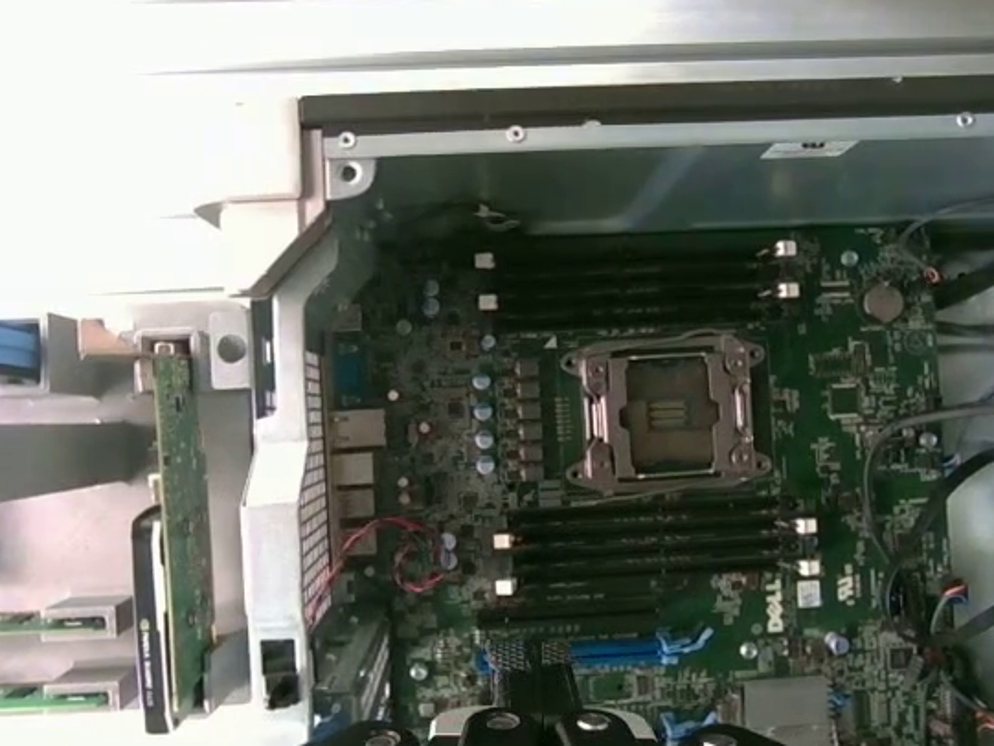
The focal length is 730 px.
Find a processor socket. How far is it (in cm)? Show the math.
Pixel: (667, 425)
Endpoints: (587, 416), (750, 407)
Size in the image = sqrt((750 - 587)^2 + (416 - 407)^2) = 163 px
Physical size: about 8.2 cm
Depth = focal length * physical size / size in the image = 730 * 8.2 / 163 = 36.7 cm
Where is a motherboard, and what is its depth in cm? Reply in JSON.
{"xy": [601, 436], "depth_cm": 35.6}
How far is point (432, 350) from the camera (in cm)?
36.1
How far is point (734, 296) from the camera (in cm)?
36.3
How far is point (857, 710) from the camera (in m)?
0.36
